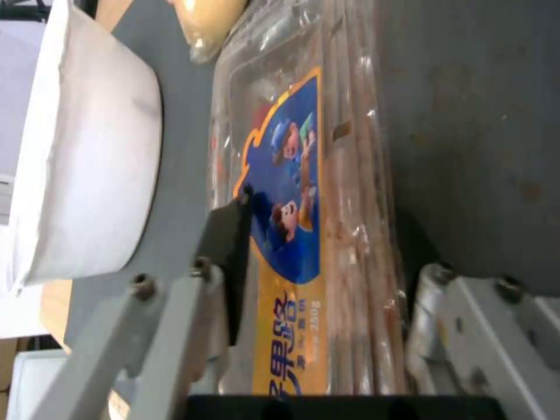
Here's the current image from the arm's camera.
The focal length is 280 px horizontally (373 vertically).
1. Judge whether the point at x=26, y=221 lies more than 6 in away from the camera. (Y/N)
Y
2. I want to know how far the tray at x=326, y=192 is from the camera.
~4.6 in
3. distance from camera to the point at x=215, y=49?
~9.0 in
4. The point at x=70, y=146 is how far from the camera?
~8.8 in
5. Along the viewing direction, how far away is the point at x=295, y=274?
~4.9 in
